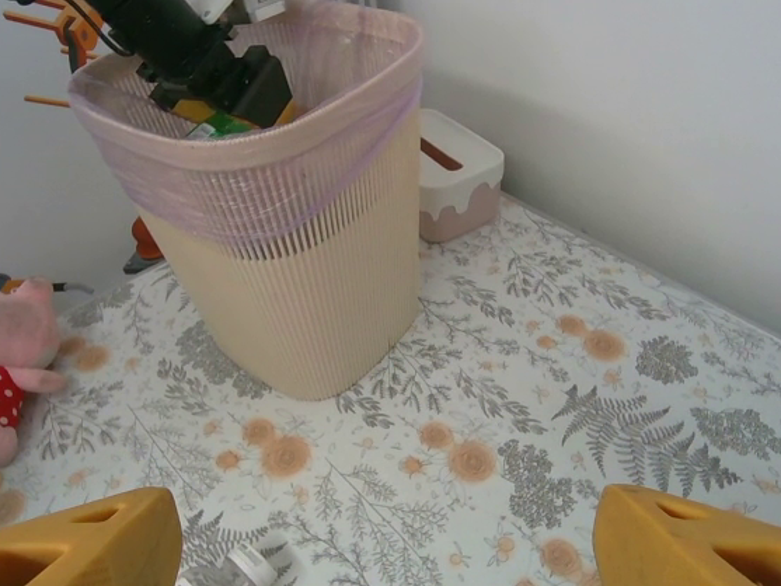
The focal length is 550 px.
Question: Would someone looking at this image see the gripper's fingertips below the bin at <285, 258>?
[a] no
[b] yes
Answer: b

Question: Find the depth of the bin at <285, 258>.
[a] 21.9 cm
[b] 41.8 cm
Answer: b

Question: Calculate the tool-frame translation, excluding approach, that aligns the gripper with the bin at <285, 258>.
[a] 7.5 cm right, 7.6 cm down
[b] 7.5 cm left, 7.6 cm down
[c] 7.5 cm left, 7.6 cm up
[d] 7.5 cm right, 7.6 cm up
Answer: b

